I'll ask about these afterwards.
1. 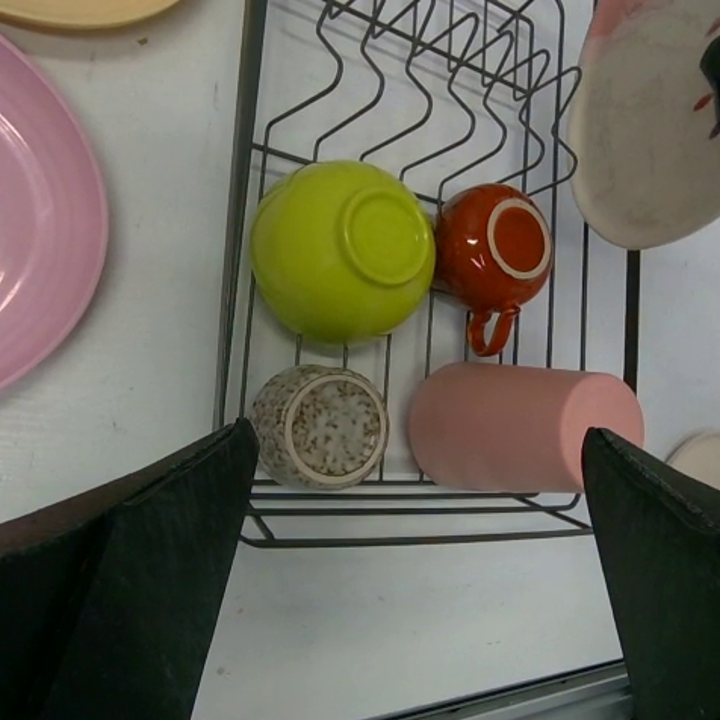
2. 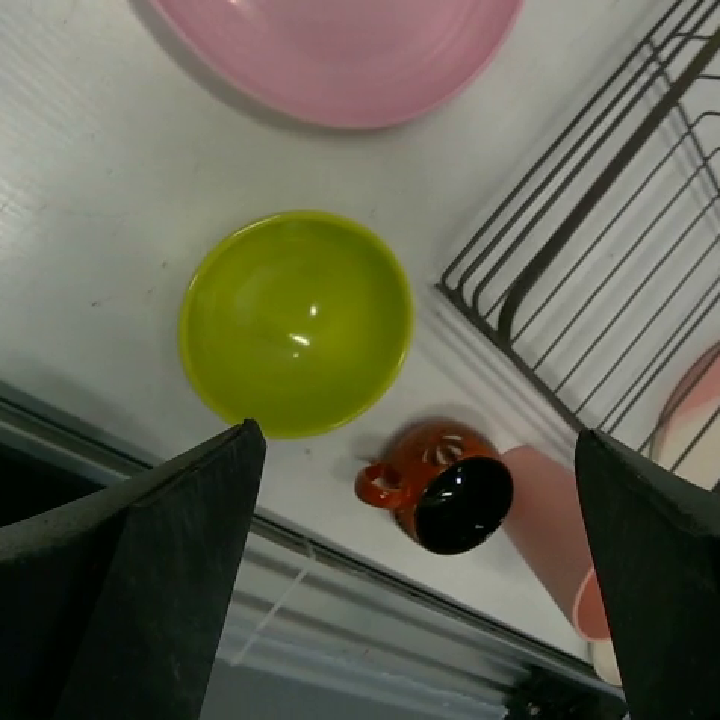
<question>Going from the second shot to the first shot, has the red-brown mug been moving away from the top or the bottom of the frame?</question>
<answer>The bottom</answer>
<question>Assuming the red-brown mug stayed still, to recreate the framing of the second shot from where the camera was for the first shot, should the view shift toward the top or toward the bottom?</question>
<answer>Toward the top</answer>
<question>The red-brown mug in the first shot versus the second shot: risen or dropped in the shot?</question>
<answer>Risen</answer>
